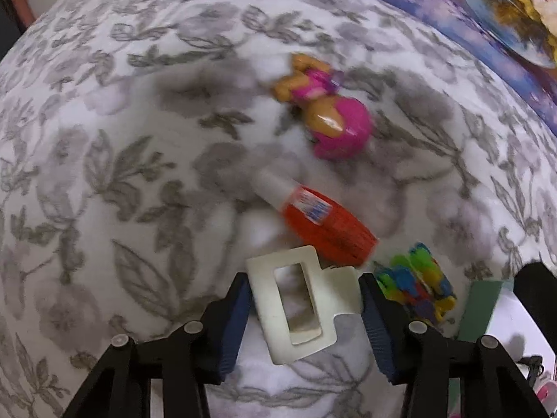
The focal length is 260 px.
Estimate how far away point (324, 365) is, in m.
0.130
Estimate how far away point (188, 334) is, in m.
0.069
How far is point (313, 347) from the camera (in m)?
0.101
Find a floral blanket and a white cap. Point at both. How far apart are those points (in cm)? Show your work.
Floral blanket: at (125, 128), depth ~ 14.3 cm
White cap: at (274, 188), depth ~ 13.4 cm
Difference across the image ~ 12.3 cm
Depth difference = 14.3 - 13.4 = 0.9 cm
Straight-line distance = sqrt(difference across the image**2 + depth difference**2) = sqrt(12.3**2 + 0.9**2) = 12.3 cm
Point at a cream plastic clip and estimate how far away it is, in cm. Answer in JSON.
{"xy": [334, 292], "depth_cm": 10.7}
